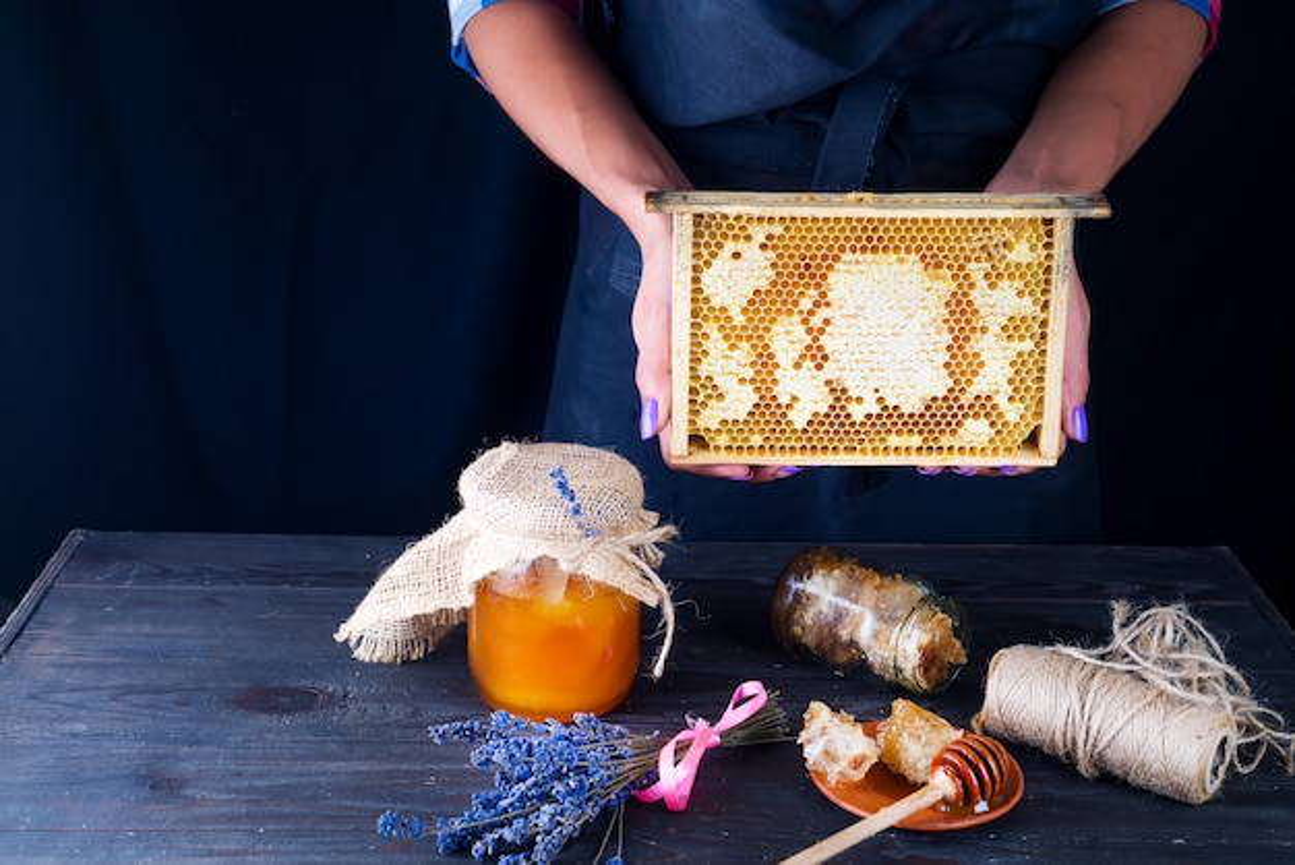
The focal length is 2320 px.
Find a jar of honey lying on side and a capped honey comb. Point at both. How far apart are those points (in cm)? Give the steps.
Jar of honey lying on side: at (869, 621), depth ~ 118.3 cm
Capped honey comb: at (867, 325), depth ~ 114.3 cm
Offset in the image plane ~ 14.9 cm
Depth offset = 118.3 - 114.3 = 4.0 cm
Distance = sqrt(offset in the image plane**2 + depth offset**2) = sqrt(14.9**2 + 4.0**2) = 15.4 cm
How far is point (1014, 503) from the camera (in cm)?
147.3
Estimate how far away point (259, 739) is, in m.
1.147
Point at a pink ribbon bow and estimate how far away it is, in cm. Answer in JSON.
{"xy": [698, 746], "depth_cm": 111.8}
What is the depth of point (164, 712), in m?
1.170
